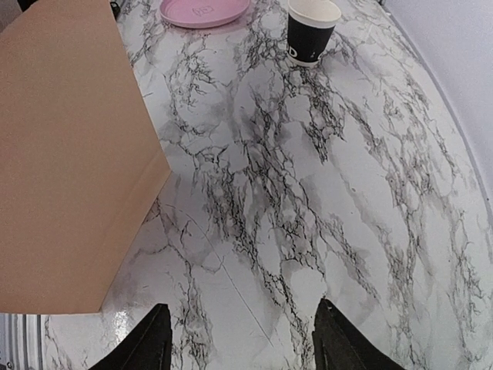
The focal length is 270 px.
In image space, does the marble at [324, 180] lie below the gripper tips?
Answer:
No.
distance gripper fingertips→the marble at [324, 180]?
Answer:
The distance from the fingertips to the marble at [324, 180] is 27.8 cm.
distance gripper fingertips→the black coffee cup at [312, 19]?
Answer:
The distance from the fingertips to the black coffee cup at [312, 19] is 39.3 cm.
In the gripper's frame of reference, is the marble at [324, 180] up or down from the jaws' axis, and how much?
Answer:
The gripper's vertical error to the marble at [324, 180], expressed in its own frame, is 5.9 cm down.
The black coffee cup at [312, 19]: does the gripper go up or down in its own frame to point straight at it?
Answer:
In the gripper's own frame, the vertical direction toward the black coffee cup at [312, 19] is up.
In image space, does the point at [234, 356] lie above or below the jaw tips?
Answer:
In the image, the point at [234, 356] is below the jaw tips.
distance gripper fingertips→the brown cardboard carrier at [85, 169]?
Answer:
The distance from the fingertips to the brown cardboard carrier at [85, 169] is 15.6 cm.
